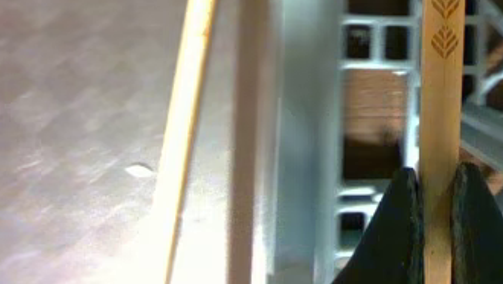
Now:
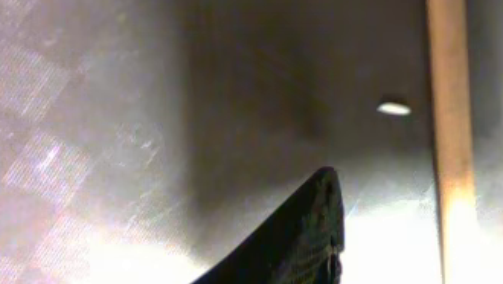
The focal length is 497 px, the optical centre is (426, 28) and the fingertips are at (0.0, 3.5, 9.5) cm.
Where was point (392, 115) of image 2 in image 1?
[136, 173]
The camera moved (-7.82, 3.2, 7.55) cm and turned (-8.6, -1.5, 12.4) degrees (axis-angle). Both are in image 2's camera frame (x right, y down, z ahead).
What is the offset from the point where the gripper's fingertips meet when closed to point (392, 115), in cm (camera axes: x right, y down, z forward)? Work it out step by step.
Match in image 1: (136, 173)
Lens distortion: small
With the camera's turn undone = (136, 173) rotated by (8.6, 1.5, -12.4) degrees = (192, 148)
Parallax in x = 192 - 392 = -200 px
Pixels from centre = 192 - 426 = -234 px
Depth = (focal length × move right - pixels from centre × move ahead) / parallax = (497 × (-7.82) - (-234) × 7.55) / (-200) = (-3886.54 - (-1766.7)) / (-200) = -2119.84 / (-200) = 10.6 cm
Right of the camera = (x - centre x) × depth / focal length = (392 - 426) × 10.6 / 497 = -0.7 cm
Down from the camera = (y - centre y) × depth / focal length = (115 - 28) × 10.6 / 497 = 1.9 cm
From the fingertips = (right, down, depth) - fingertips = (-0.7, 1.9, 10.6) - (0.0, 3.5, 9.5) = (-0.7, -1.6, 1.1) cm
Between the fingers? no
